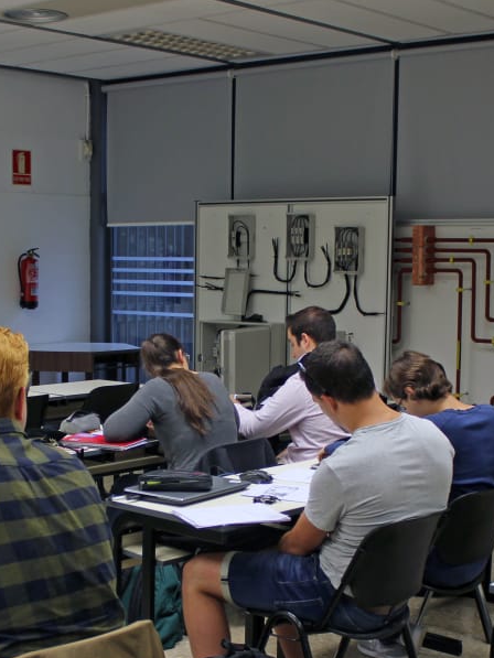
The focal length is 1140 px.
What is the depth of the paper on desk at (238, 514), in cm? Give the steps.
Endpoints: (176, 517), (279, 510)
Actual size ~ 31.6 cm
Apparent size = sqrt((279 - 176)**2 + (517 - 510)**2) = 103 px
Distance = focal length * actual size / apparent size = 1140 * 31.6 / 103 = 349.7 cm
